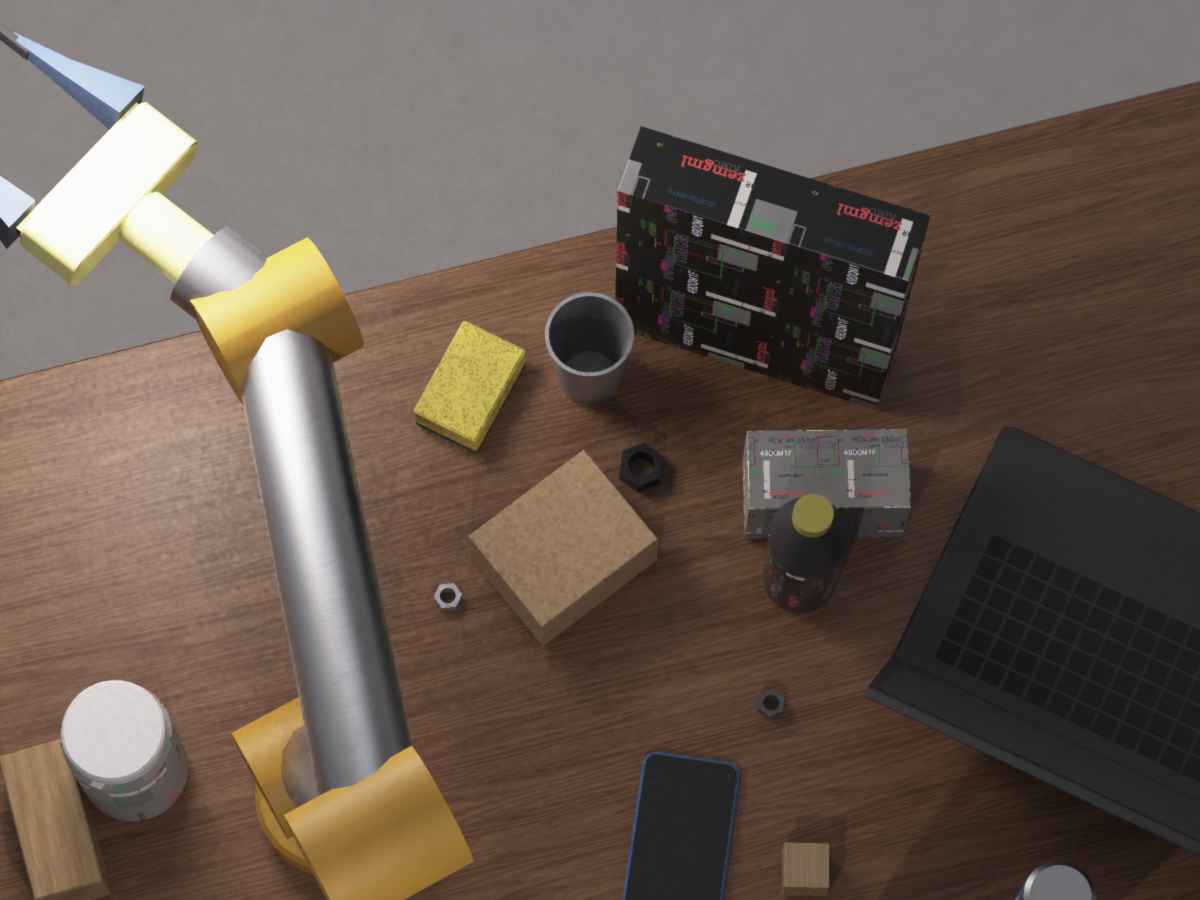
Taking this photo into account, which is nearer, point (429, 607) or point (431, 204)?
point (429, 607)

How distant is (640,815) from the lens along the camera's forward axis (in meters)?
2.649

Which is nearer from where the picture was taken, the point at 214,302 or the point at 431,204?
the point at 214,302

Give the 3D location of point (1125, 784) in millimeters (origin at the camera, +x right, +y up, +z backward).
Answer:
(390, -249, -2566)

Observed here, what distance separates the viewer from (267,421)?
2402 millimetres

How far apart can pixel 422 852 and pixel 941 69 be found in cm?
169.9

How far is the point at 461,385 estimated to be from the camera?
2.730 m

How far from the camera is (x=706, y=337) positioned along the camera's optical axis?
2.730 meters

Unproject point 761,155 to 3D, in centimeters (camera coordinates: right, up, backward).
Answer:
(17.3, 31.5, -369.8)

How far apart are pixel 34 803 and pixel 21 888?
3.13 inches

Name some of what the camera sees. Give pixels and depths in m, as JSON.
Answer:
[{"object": "jar", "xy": [124, 750], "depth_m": 2.534}]

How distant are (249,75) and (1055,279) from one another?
4.009 feet

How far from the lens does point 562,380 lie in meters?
2.712

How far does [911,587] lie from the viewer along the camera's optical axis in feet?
8.905

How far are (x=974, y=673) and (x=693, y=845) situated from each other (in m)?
0.257

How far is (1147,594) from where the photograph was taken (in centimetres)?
270.1

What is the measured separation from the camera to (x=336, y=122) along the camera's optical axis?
3.708 metres
